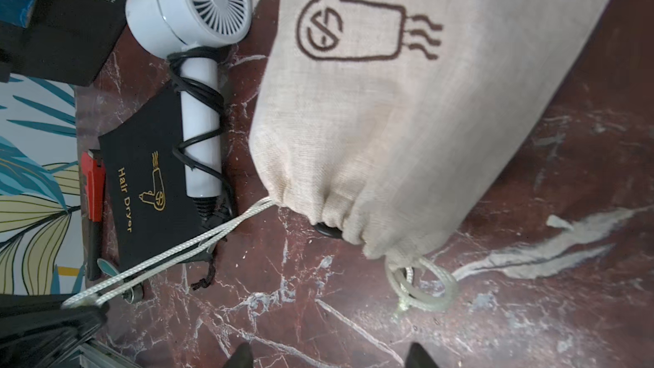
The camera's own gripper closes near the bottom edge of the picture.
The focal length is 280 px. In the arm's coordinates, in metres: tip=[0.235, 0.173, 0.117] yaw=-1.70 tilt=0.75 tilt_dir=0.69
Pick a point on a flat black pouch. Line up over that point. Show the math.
Flat black pouch: at (145, 192)
Where the gripper would land: (423, 281)
Gap right in the picture ≈ -0.378 m
Gap up in the picture ≈ 0.059 m
Picture right, in the arm's axes = (cos(yaw), sin(yaw)) = (cos(-1.70), sin(-1.70)) = (-0.129, -0.992)
Picture up, in the arm's axes = (-sin(yaw), cos(yaw)) = (0.992, -0.129)
Move = gap right × picture right + gap up × picture up = -0.378 × (-0.129, -0.992) + 0.059 × (0.992, -0.129) = (0.107, 0.367) m
Goal = tip + move = (0.235, 0.173) + (0.107, 0.367) = (0.342, 0.540) m
Distance to move = √(0.107² + 0.367²) = 0.382 m
Lined up before the move (within 0.02 m)? 0.382 ≥ 0.02, so no
